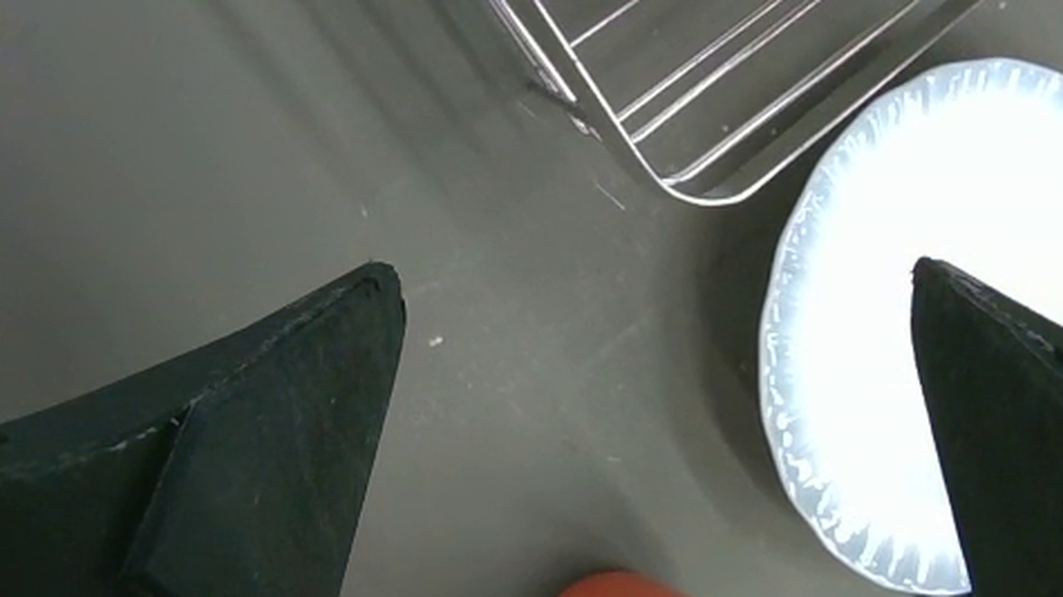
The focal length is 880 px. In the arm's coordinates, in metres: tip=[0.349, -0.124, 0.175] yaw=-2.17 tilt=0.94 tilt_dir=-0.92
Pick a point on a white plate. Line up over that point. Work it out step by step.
White plate: pixel (990, 168)
Spot straight below the gripper: (475, 228)
Gap right in the picture ≈ 0.211 m
Gap up in the picture ≈ 0.018 m
Picture right, in the arm's axes = (cos(yaw), sin(yaw)) = (cos(-2.17), sin(-2.17)) = (-0.564, -0.826)
Picture up, in the arm's axes = (-sin(yaw), cos(yaw)) = (0.826, -0.564)
Move = gap right × picture right + gap up × picture up = 0.211 × (-0.564, -0.826) + 0.018 × (0.826, -0.564) = (-0.104, -0.184) m
Goal = tip + move = (0.349, -0.124) + (-0.104, -0.184) = (0.245, -0.308) m
Distance to move = √((-0.104)² + (-0.184)²) = 0.211 m
Lined up before the move (within 0.02 m)? 0.211 ≥ 0.02, so no
